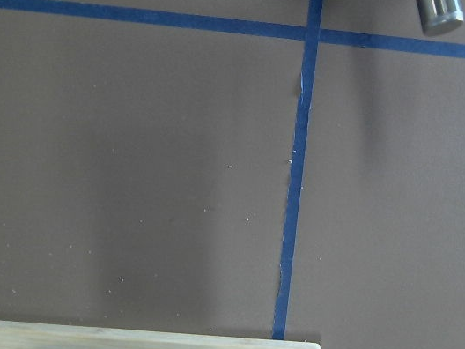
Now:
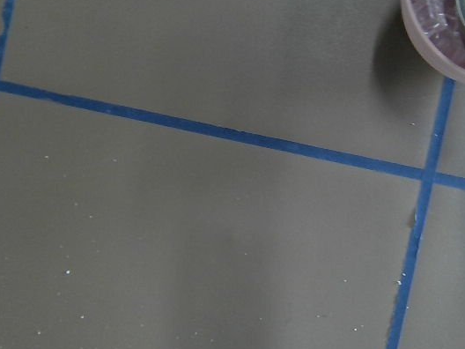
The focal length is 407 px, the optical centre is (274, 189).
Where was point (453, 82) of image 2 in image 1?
out of view
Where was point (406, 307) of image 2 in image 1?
[301, 188]
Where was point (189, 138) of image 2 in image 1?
[27, 19]
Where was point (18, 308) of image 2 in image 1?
out of view
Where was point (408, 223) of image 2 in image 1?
[294, 93]
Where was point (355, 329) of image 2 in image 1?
[247, 218]
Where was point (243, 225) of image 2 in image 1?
[106, 116]
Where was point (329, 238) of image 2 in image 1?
[207, 120]
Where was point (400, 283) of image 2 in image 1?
[291, 162]
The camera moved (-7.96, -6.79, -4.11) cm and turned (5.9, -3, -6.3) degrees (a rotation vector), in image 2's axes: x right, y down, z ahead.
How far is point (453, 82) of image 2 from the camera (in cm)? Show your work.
Same point in image 1: out of view, so can't triangulate
Estimated depth ≈ 35.5 cm
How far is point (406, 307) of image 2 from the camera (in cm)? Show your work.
Same point in image 1: (301, 188)
Lens distortion: small
Without the rotation = (301, 188) rotated by (-5.9, 3, 6.3) degrees = (320, 234)
Shift in x = 320 − 406 = -86 px
Pixels from centre = 320 − 274 = 46 px
Depth = (focal length × move right − pixels from centre × move ahead) ÷ shift = (407 × (-7.96) − 46 × (-4.11)) ÷ (-86) = (-3239.72 − (-189.06)) ÷ (-86) = -3050.66 ÷ (-86) = 35.5 cm
